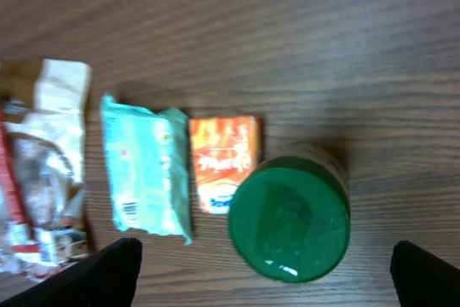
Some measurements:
<question>If you cropped inward from the right edge of this photo, which would be cut off first, the teal packet @ (146, 136) or the orange packet @ (225, 136)?</question>
<answer>the orange packet</answer>
<question>Suppose a bug flipped the camera feed horizontally. Would the orange packet @ (225, 136) then show up to the right or left of the teal packet @ (146, 136)?</question>
<answer>left</answer>
<question>If the camera's far clipping plane were pulled steadily inward, which of the green-lidded jar @ (290, 205) or the teal packet @ (146, 136) would get clipped first?</question>
<answer>the teal packet</answer>
